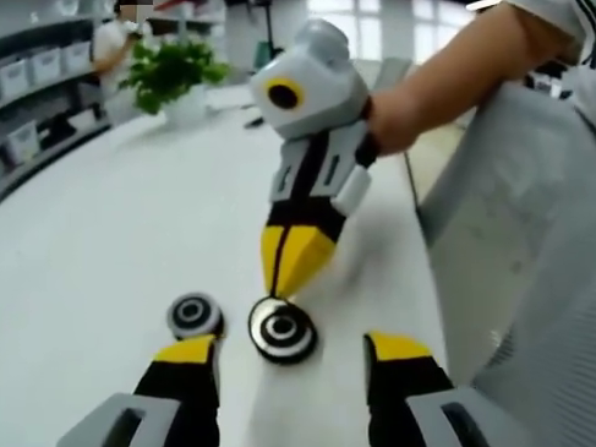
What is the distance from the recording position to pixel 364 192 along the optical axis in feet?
0.545

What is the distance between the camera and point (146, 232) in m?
0.286

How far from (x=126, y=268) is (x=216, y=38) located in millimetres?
4450

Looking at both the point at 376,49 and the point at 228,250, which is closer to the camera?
the point at 228,250

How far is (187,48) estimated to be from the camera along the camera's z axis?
0.604m

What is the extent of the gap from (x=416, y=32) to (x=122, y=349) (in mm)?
5254

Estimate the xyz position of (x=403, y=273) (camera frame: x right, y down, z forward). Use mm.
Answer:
(95, 46, 220)

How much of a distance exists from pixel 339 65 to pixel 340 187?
0.090 m

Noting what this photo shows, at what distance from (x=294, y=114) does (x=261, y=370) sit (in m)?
0.182

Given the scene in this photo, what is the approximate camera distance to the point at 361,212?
11.86 inches

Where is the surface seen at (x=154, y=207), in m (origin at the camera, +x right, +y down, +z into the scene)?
(-0.204, -0.022, 0.332)

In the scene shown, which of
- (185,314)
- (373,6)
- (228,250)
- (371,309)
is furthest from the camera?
(373,6)

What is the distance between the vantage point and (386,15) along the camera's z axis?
3.306 meters

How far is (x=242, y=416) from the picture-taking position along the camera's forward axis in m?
0.126

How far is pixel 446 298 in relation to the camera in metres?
0.228

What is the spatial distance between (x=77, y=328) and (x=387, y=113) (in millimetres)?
344

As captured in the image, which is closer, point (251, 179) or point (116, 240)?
point (116, 240)

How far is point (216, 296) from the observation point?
0.207m

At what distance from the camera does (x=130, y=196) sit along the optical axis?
36.8 centimetres

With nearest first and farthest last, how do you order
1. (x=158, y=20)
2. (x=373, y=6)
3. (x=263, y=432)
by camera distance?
(x=263, y=432) → (x=158, y=20) → (x=373, y=6)

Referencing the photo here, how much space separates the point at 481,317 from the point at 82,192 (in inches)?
26.28

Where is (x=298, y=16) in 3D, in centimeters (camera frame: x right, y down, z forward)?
(4.2, -359.1, 349.2)

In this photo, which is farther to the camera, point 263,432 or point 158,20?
point 158,20
